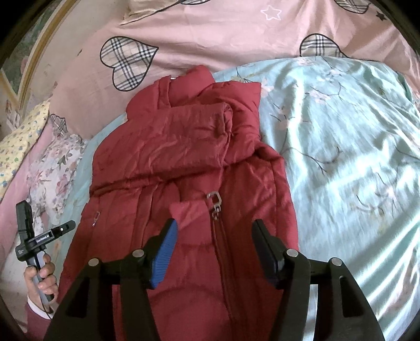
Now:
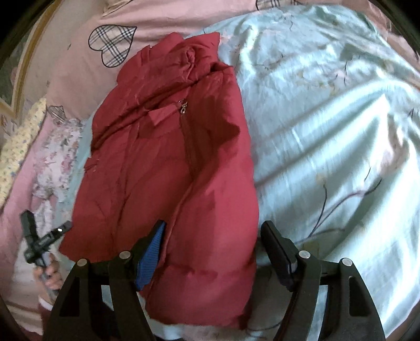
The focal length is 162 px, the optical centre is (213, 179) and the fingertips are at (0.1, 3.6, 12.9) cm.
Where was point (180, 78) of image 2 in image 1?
[214, 161]
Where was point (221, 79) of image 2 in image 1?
[274, 190]
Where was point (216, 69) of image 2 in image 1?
[261, 156]
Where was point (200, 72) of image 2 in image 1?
[241, 153]
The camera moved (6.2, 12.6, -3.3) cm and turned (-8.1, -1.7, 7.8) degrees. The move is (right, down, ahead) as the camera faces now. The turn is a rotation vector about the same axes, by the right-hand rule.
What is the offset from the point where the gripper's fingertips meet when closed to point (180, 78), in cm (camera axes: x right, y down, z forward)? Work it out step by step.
In image 1: (214, 161)
Lens distortion: too large to triangulate
Depth by eye ≈ 24.8 cm
Right of the camera ≈ -5.9 cm
Down from the camera ≈ -18.3 cm
Offset = (right, down, depth) − fingertips = (-5.9, -18.3, 24.8) − (0.1, 3.6, 12.9) = (-6.0, -21.9, 11.9) cm
Would closing now pinch that exact spot? no
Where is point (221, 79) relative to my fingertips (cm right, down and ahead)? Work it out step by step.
In image 1: (274, 190)
Lens distortion: too large to triangulate
Depth by eye ≈ 20.6 cm
Right of the camera ≈ 1.2 cm
Down from the camera ≈ -14.8 cm
Offset = (right, down, depth) − fingertips = (1.2, -14.8, 20.6) − (0.1, 3.6, 12.9) = (1.1, -18.4, 7.7) cm
Would closing now pinch that exact spot? no
